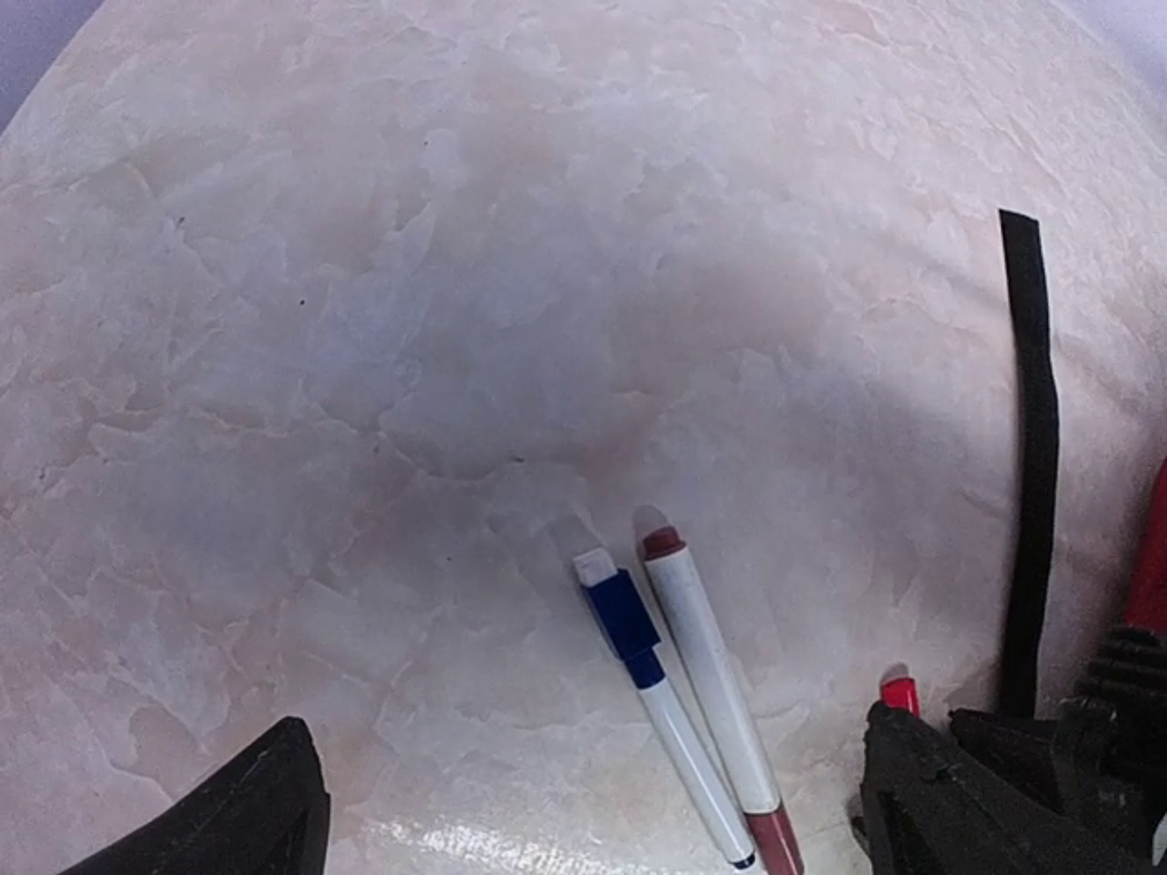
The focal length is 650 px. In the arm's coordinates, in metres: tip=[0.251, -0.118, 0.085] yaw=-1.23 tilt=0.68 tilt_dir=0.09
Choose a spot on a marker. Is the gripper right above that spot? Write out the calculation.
Marker: pixel (617, 606)
Spot straight below the gripper: (535, 677)
Gap right in the picture ≈ 0.023 m
Gap up in the picture ≈ 0.020 m
Picture right, in the arm's axes = (cos(yaw), sin(yaw)) = (cos(-1.23), sin(-1.23)) = (0.334, -0.942)
Picture up, in the arm's axes = (-sin(yaw), cos(yaw)) = (0.942, 0.334)
Move = gap right × picture right + gap up × picture up = 0.023 × (0.334, -0.942) + 0.020 × (0.942, 0.334) = (0.027, -0.015) m
Target = tip + move = (0.251, -0.118) + (0.027, -0.015) = (0.278, -0.133) m
Distance to move = √(0.027² + (-0.015)²) = 0.031 m
Lined up (within 0.02 m)? 0.031 ≥ 0.02, so no
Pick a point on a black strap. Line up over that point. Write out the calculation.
Black strap: pixel (1018, 228)
Spot straight below the gripper: (535, 677)
Gap right in the picture ≈ 0.221 m
Gap up in the picture ≈ 0.170 m
Picture right, in the arm's axes = (cos(yaw), sin(yaw)) = (cos(-1.23), sin(-1.23)) = (0.334, -0.942)
Picture up, in the arm's axes = (-sin(yaw), cos(yaw)) = (0.942, 0.334)
Move = gap right × picture right + gap up × picture up = 0.221 × (0.334, -0.942) + 0.170 × (0.942, 0.334) = (0.234, -0.151) m
Target = tip + move = (0.251, -0.118) + (0.234, -0.151) = (0.485, -0.269) m
Distance to move = √(0.234² + (-0.151)²) = 0.278 m
Already lined up (within 0.02 m)? 0.278 ≥ 0.02, so no
